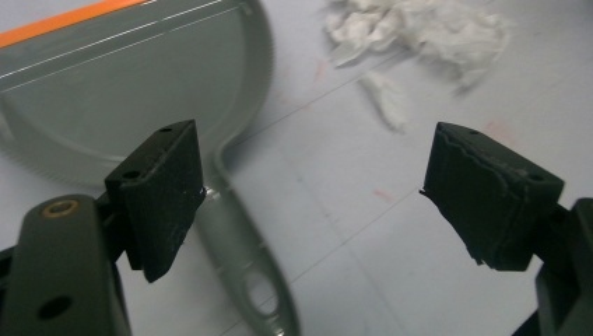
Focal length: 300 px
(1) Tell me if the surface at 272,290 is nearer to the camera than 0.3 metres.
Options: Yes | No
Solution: Yes
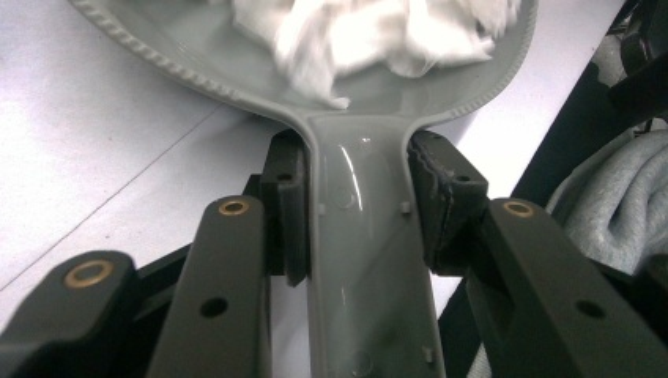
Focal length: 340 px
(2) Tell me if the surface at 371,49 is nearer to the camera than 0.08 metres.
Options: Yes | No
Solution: No
